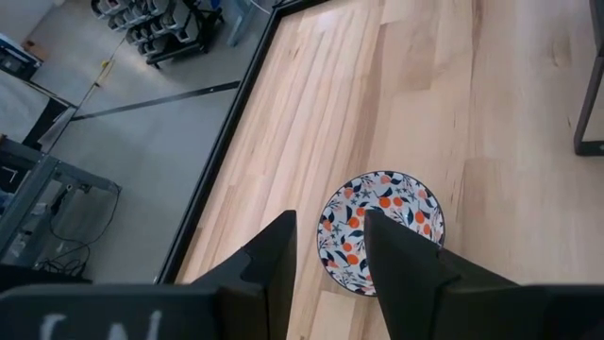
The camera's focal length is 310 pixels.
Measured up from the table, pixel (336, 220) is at 40 millimetres.
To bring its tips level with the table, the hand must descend 226 millimetres.
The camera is 321 millimetres above the table.
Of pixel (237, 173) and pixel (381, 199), pixel (237, 173) is lower.
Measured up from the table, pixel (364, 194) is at 37 millimetres.
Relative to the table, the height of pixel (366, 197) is 33 millimetres.
